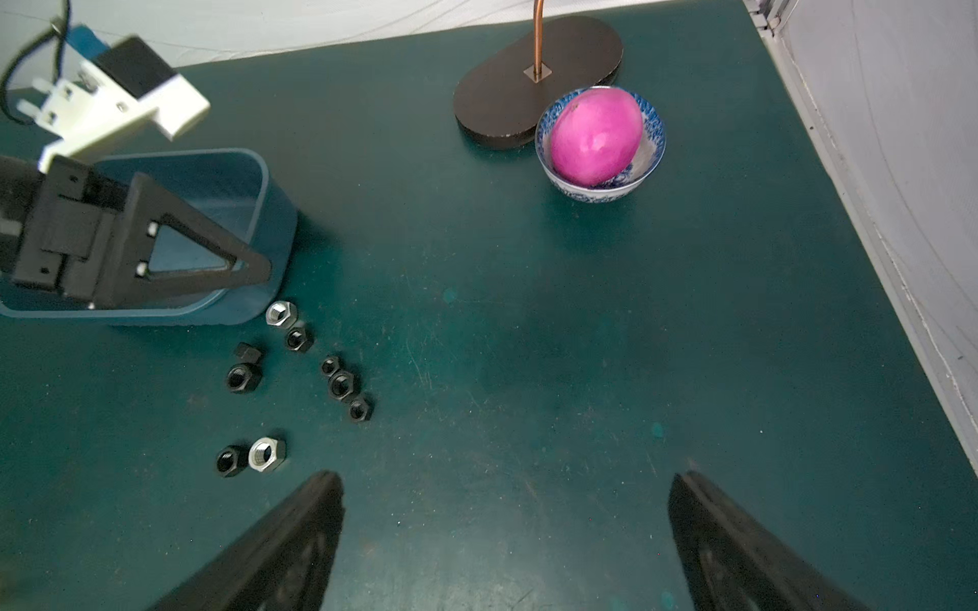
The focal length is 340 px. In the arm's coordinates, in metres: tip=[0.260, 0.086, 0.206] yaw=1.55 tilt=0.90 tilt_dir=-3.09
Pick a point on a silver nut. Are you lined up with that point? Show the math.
Silver nut: pixel (281, 314)
Spot straight below the gripper: (523, 478)
Error right in the image ≈ -0.238 m
Error up in the image ≈ 0.136 m
Image right, in the arm's axes = (cos(yaw), sin(yaw)) = (cos(1.55), sin(1.55)) = (0.021, 1.000)
Image up, in the arm's axes = (-sin(yaw), cos(yaw)) = (-1.000, 0.021)
Move = error right × image right + error up × image up = -0.238 × (0.021, 1.000) + 0.136 × (-1.000, 0.021) = (-0.141, -0.235) m
New position = tip + move = (0.260, 0.086) + (-0.141, -0.235) = (0.119, -0.149) m
Distance to move = √((-0.141)² + (-0.235)²) = 0.274 m
Lined up (within 0.02 m)? 0.274 ≥ 0.02, so no
